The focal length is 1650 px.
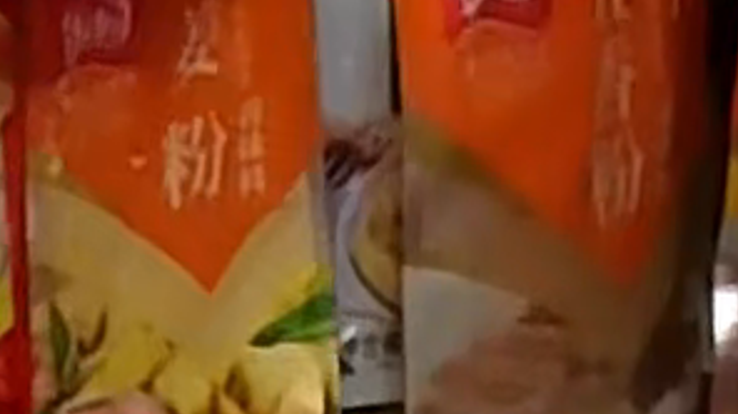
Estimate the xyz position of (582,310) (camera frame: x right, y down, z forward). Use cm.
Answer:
(5.8, 2.8, 46.4)

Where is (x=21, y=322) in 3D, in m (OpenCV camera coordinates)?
(-0.110, 0.037, 0.514)

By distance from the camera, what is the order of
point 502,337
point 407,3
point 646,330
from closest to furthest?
1. point 407,3
2. point 502,337
3. point 646,330

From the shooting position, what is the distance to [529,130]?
0.434 m

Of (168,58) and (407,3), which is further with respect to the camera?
(168,58)

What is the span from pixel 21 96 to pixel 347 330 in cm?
13.8

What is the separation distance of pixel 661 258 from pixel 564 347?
4.6 centimetres

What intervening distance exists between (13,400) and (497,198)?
0.175 m

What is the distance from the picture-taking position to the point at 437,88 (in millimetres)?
407

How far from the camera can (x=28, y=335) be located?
51.3cm

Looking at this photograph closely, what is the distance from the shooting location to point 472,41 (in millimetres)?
411

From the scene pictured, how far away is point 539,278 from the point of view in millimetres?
450

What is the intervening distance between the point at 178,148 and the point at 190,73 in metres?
0.022

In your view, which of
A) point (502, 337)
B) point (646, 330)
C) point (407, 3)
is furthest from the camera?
point (646, 330)

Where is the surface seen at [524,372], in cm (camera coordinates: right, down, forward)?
(4.2, 4.5, 45.3)

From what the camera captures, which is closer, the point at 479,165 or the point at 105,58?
the point at 479,165

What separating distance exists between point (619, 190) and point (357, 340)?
8.5 cm

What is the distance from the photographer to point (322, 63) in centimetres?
45.8

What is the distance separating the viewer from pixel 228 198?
1.492 ft

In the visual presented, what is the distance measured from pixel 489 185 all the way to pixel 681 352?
0.111 metres

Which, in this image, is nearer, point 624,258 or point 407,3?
point 407,3

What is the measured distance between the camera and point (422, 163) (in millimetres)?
409

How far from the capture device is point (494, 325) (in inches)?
17.30
